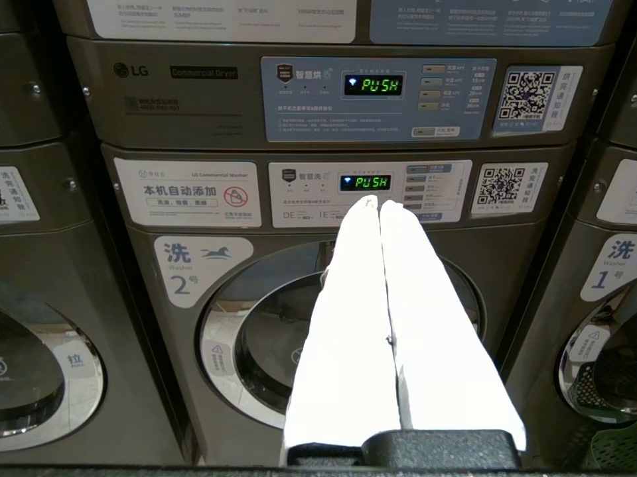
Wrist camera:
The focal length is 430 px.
Can you tell how far the point at (634, 161) is from the camera? No need to be exact. Answer in a sentence.
I'd estimate 594 millimetres.

What's the spatial distance between the point at (634, 161) and the point at (484, 161)? No need to be exact. Answer in a sentence.
The distance is about 216 millimetres.

Can you tell how far the point at (484, 161) is from the camera? No need to be exact. Tell me briefly.
Around 598 millimetres.

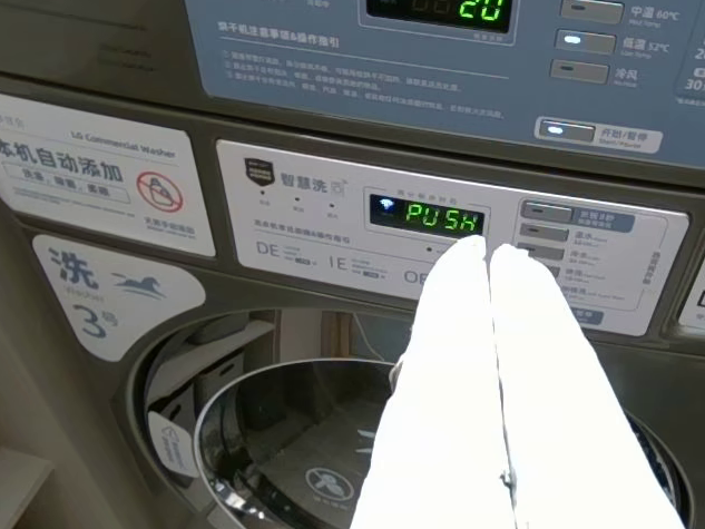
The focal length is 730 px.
Can you tell how far the point at (687, 231) is from the camera? No need to be exact. Answer in a sentence.
I'd estimate 401 millimetres.

What's the spatial distance between the point at (256, 69) and the point at (57, 186)? No need to be exact. Answer in a sentence.
The distance is about 201 millimetres.

Can you tell how far the point at (256, 69) is from the camera? No need to be exact. Tell me briefly.
Around 401 millimetres.

